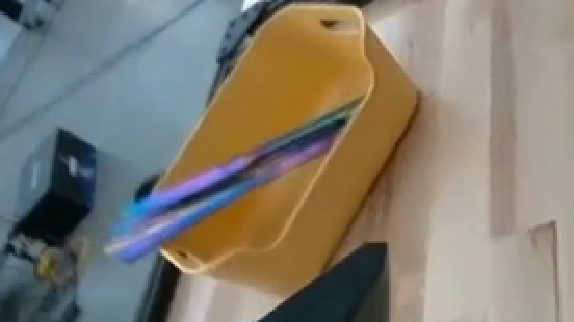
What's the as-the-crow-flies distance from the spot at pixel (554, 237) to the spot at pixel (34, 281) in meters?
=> 3.26m
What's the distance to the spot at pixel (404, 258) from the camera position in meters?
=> 0.42m
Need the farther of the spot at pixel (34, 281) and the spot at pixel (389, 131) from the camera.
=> The spot at pixel (34, 281)
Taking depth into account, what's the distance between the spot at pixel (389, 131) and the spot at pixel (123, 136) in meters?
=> 3.15m
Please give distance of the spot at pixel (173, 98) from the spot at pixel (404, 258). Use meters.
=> 2.96m
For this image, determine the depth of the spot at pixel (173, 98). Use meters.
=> 3.30m
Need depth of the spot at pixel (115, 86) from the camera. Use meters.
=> 3.95m
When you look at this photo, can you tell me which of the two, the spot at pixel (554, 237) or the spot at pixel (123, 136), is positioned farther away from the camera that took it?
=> The spot at pixel (123, 136)
